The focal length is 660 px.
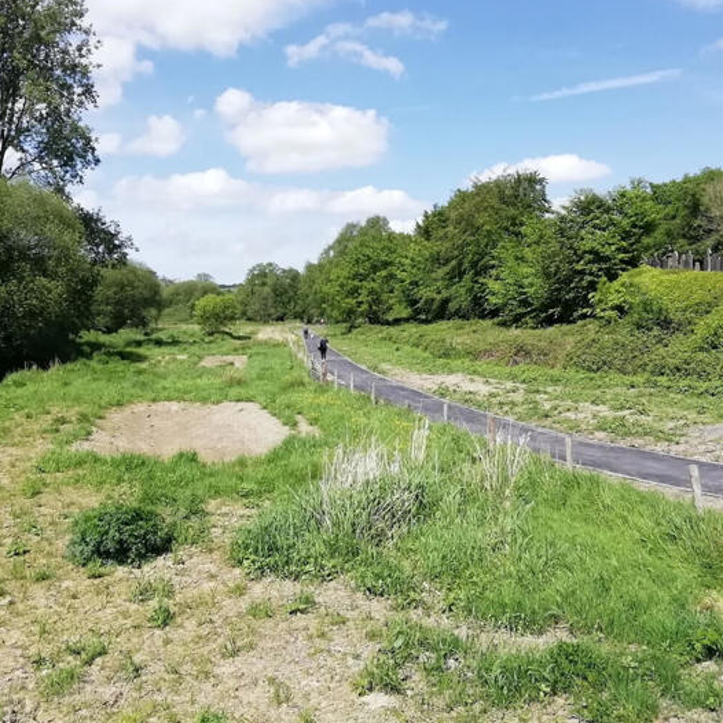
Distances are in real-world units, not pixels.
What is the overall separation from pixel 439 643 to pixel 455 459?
781 cm

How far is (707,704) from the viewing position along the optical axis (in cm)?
693

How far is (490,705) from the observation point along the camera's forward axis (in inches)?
276

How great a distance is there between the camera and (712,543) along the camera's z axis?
34.4 feet

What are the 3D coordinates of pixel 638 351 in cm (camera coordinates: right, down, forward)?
(1317, -49, 3148)

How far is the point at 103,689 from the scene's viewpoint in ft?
24.1

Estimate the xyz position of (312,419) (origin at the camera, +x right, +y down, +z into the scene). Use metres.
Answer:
(-1.59, 1.91, 21.56)

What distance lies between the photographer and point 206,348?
53.3 metres

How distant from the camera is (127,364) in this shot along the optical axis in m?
35.6

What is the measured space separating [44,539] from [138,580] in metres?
2.60

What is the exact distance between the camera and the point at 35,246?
107 ft

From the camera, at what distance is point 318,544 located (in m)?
10.9

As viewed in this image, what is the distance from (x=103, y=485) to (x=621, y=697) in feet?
38.0

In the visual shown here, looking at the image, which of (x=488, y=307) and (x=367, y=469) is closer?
(x=367, y=469)

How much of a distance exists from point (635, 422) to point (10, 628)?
743 inches

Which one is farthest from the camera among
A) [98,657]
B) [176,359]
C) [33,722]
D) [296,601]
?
[176,359]

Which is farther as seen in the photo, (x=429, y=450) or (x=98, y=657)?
(x=429, y=450)

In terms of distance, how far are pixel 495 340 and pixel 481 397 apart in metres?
15.6

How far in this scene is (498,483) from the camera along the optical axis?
13075 mm

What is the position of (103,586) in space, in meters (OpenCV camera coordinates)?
(-3.93, 3.42, 10.03)

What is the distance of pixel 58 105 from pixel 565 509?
36.8 metres

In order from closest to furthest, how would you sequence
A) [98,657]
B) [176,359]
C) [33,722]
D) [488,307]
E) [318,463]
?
[33,722]
[98,657]
[318,463]
[176,359]
[488,307]

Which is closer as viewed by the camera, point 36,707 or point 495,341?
point 36,707
